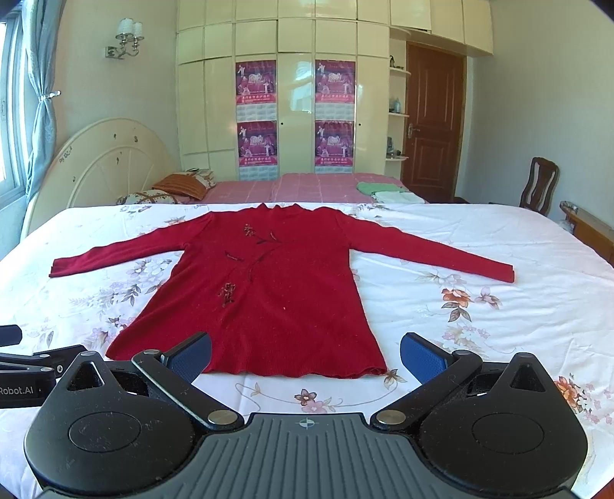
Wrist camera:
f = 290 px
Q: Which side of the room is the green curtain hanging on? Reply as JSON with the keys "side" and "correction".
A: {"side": "left", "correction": "The curtain is blue, not green."}
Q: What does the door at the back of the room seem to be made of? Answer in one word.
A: Wood
Q: Please report the distance between the lens and the round cream headboard at pixel (100,165).
A: 1.18 m
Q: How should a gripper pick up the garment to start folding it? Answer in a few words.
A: Pinch a sleeve or hem edge
